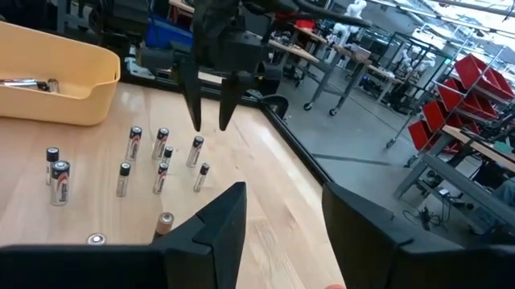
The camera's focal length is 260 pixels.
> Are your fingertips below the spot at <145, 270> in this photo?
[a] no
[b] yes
[a]
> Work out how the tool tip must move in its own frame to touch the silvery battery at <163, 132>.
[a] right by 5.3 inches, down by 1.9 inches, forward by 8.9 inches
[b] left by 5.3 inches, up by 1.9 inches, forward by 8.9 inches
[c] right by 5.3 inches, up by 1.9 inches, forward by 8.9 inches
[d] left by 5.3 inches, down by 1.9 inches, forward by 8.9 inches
[d]
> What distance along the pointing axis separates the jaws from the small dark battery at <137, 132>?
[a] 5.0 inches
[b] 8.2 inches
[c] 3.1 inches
[b]
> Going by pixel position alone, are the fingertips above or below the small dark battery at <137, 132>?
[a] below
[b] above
[a]
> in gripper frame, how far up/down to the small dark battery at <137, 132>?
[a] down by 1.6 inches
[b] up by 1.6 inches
[a]
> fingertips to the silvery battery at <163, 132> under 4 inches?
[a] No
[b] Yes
[a]
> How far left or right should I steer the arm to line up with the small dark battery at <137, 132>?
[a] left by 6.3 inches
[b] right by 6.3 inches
[a]
